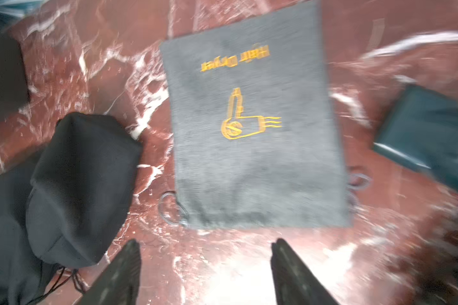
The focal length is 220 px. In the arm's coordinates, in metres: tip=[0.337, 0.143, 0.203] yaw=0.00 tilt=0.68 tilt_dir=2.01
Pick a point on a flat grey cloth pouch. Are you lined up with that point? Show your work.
Flat grey cloth pouch: at (255, 116)
Going straight down, the gripper lands at: (253, 192)
Error right in the picture ≈ 0.004 m
Error up in the picture ≈ 0.090 m
Picture right, in the arm's axes = (cos(yaw), sin(yaw)) = (cos(0.00), sin(0.00)) = (1.000, 0.000)
Picture up, in the arm's axes = (-sin(yaw), cos(yaw)) = (0.000, 1.000)
Move = error right · picture right + error up · picture up = 0.004 · (1.000, 0.000) + 0.090 · (0.000, 1.000) = (0.004, 0.090) m
Target = tip + move = (0.337, 0.143) + (0.004, 0.090) = (0.341, 0.233) m
Length of the move = √(0.004² + 0.090²) = 0.090 m
Lined up (within 0.02 m)? 0.090 ≥ 0.02, so no
